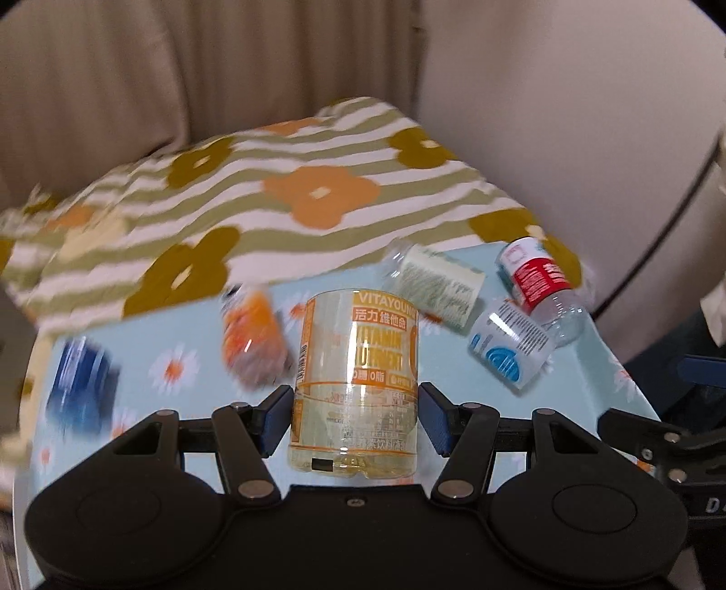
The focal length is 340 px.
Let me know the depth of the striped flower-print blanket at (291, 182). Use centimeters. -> About 83.4 cm from the camera.
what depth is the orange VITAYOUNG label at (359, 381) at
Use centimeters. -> The orange VITAYOUNG label at (359, 381) sits about 12.9 cm away.
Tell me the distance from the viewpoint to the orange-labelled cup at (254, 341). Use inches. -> 11.1 in from the camera.
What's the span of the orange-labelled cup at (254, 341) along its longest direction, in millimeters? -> 99 mm end to end.
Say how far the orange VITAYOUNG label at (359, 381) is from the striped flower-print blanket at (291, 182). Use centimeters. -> Somewhere around 81.9 cm.
